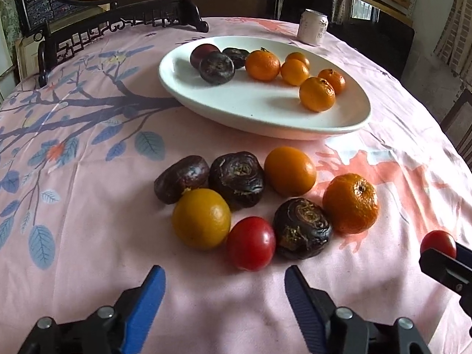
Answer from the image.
Suppose the mandarin at x=351, y=203 is centered in the frame; which way should the camera turn to center the red tomato at x=251, y=243 instead, right or left?
(A) left
(B) right
Answer:
A
In a mirrored copy of this image, which would be further right, the red tomato at x=251, y=243 or the mandarin at x=351, y=203?
(A) the red tomato
(B) the mandarin
Answer:
A
